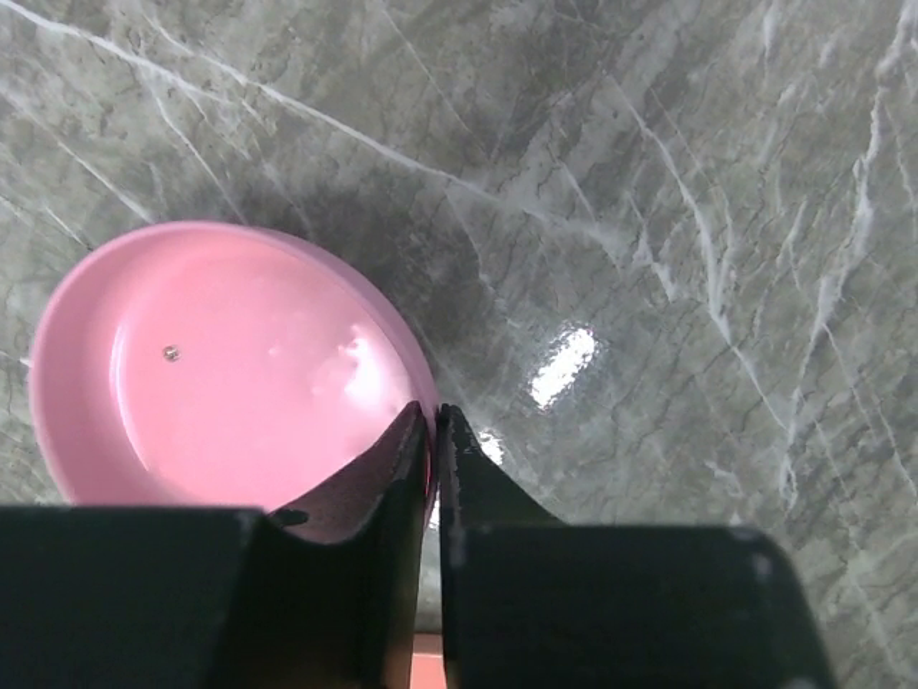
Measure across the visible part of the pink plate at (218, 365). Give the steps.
Actual size ~ 10.8 cm
Opposite edges: (34, 359), (430, 371)
Size in the image = sqrt((430 - 34)**2 + (371 - 359)**2) = 396 px
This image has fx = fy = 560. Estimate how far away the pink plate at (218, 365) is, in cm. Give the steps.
Depth = focal length * actual size / size in the image = 560 * 10.8 / 396 = 15.3 cm
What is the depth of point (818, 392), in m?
0.177
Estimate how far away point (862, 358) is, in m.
0.173
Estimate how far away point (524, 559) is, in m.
0.032
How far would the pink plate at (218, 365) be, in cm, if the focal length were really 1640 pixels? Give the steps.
Depth = focal length * actual size / size in the image = 1640 * 10.8 / 396 = 44.7 cm
